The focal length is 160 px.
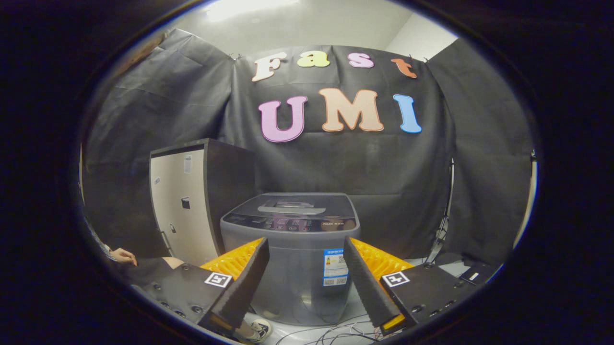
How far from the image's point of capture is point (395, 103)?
75.9 cm

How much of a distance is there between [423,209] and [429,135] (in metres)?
0.534

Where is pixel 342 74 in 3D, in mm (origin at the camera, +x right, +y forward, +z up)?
(207, 790, 773)

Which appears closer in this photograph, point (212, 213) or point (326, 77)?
point (212, 213)

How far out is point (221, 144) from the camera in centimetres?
43.3

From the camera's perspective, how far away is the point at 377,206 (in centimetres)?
82.2

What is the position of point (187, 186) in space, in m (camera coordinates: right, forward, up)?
(-0.384, 0.381, -0.026)

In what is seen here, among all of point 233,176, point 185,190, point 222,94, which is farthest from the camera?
point 222,94

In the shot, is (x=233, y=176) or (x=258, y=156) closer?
(x=233, y=176)

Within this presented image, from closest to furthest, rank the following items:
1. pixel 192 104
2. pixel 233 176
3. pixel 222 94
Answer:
pixel 233 176 → pixel 192 104 → pixel 222 94

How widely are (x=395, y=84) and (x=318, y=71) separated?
52.3 cm

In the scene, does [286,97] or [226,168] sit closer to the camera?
[226,168]

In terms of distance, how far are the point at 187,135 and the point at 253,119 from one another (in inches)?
17.27

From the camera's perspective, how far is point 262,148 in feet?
2.929

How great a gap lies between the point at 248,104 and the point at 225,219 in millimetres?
886

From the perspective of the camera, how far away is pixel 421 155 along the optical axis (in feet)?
2.496

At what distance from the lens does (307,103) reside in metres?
0.822

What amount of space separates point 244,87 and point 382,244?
1.555 meters

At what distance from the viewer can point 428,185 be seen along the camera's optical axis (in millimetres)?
772

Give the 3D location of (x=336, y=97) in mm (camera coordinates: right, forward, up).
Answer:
(145, 783, 536)

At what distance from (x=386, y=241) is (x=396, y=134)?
75.1 centimetres

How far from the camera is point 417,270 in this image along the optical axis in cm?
6.4

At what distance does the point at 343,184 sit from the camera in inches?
32.94
